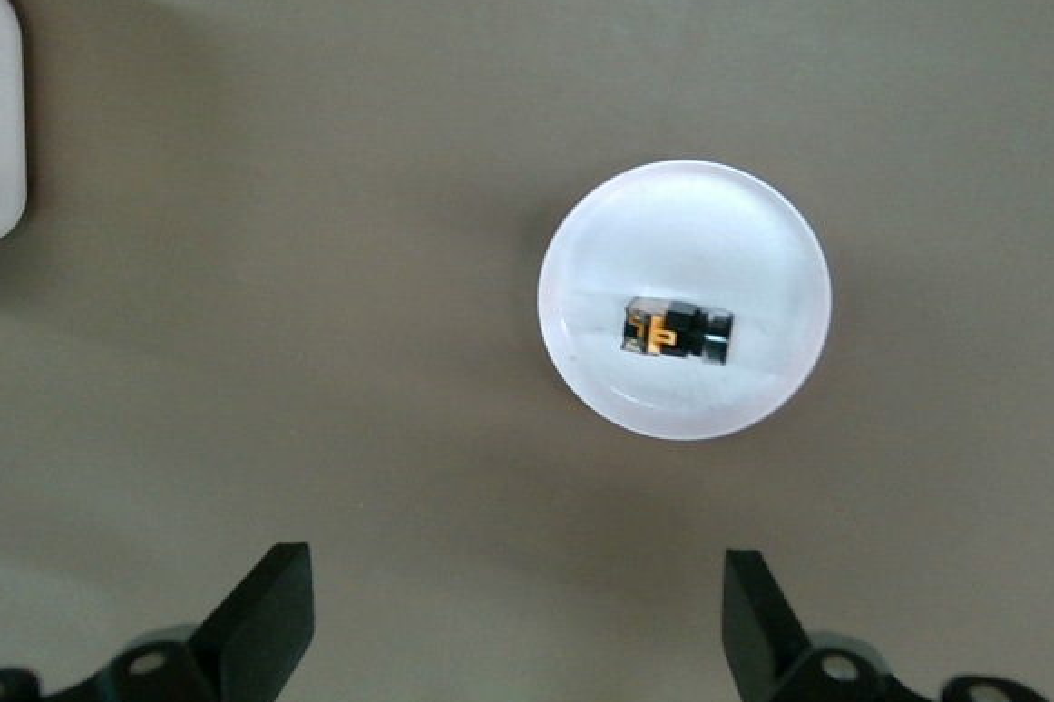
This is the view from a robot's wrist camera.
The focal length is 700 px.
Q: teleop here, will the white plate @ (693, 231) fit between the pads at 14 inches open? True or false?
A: true
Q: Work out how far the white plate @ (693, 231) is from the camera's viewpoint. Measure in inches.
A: 17.5
